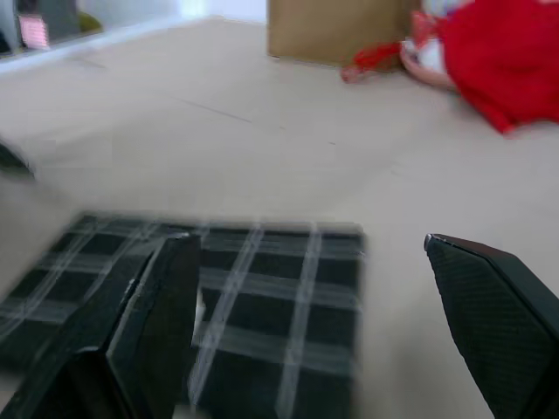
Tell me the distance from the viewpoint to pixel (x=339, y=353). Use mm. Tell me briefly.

Estimated at 156 mm.

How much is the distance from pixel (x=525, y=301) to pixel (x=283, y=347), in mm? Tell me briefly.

Somewhere around 119 mm.

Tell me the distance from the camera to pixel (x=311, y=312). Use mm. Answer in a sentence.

That's 177 mm.

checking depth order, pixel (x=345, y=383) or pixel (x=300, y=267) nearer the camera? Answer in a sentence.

The closer one is pixel (x=345, y=383).

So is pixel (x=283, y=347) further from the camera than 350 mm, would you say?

Nope.

